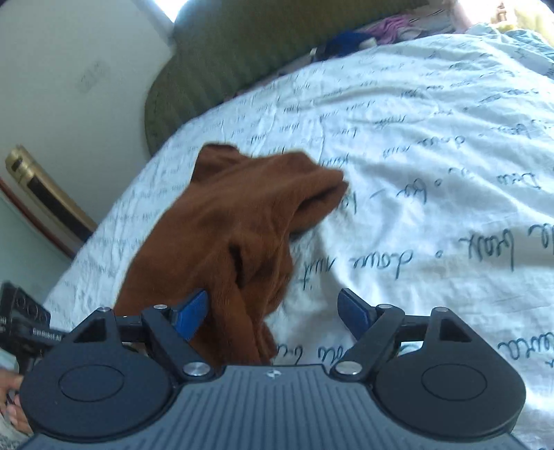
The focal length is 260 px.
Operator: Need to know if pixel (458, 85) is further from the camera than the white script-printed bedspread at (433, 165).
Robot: yes
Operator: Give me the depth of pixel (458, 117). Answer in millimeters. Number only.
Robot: 198
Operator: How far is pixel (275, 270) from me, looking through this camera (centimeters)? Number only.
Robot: 15
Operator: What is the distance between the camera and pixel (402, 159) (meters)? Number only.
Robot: 0.21
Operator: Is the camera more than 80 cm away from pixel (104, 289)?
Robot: no
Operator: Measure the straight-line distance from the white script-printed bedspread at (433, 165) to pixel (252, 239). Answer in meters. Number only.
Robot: 0.15
